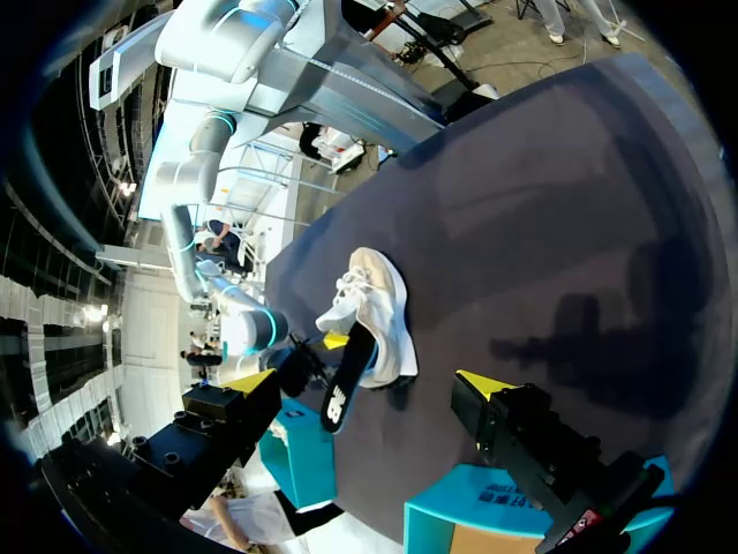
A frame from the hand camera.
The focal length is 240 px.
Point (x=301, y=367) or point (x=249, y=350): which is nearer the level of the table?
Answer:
point (x=301, y=367)
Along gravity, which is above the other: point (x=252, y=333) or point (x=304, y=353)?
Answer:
point (x=252, y=333)
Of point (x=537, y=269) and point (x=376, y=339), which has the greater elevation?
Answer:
point (x=376, y=339)
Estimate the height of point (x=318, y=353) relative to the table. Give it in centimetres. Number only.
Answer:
13.8
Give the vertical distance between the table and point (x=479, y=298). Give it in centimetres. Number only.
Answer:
0.0
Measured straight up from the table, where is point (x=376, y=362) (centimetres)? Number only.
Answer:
7.5
